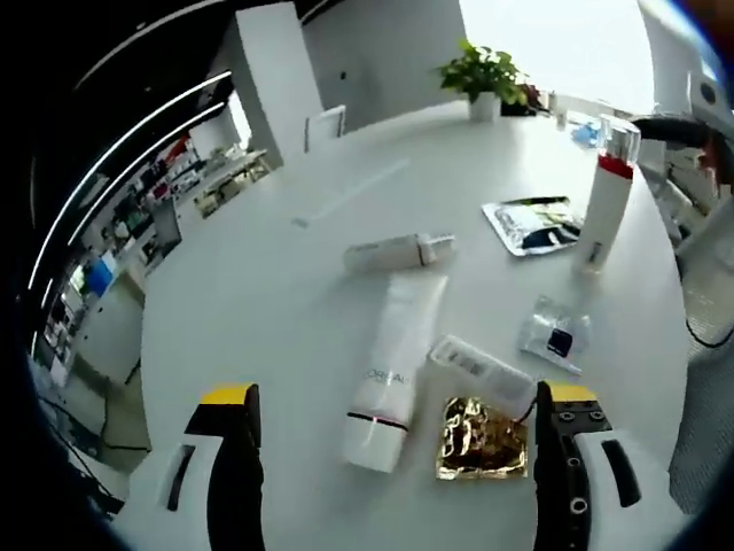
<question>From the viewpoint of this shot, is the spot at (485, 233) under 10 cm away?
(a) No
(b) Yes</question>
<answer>(a) No</answer>
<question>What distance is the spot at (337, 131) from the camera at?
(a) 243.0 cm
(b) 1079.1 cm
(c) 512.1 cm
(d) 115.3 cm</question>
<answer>(d) 115.3 cm</answer>
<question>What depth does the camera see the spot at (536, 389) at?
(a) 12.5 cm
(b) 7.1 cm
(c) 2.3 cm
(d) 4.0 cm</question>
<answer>(a) 12.5 cm</answer>
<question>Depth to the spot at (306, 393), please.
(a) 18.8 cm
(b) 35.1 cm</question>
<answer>(a) 18.8 cm</answer>
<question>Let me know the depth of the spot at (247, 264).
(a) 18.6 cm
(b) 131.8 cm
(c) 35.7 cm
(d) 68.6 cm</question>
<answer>(c) 35.7 cm</answer>
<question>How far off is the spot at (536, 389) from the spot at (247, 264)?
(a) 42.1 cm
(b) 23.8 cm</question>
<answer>(a) 42.1 cm</answer>
